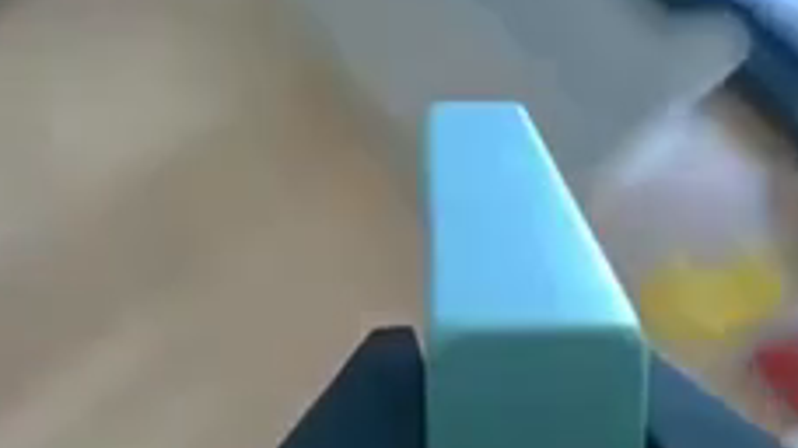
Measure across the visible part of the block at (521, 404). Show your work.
Actual size ≈ 1.5 cm
Endpoints: (425, 404), (645, 404)
Apparent size = 645 - 425 = 220 px
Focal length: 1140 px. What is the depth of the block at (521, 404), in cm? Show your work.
Depth = focal length × actual size / apparent size = 1140 × 1.5 / 220 = 7.8 cm
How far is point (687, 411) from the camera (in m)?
0.09
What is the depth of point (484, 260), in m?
0.09
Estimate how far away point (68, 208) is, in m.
0.43
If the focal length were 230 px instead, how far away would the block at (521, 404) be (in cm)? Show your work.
Depth = focal length × actual size / apparent size = 230 × 1.5 / 220 = 1.6 cm
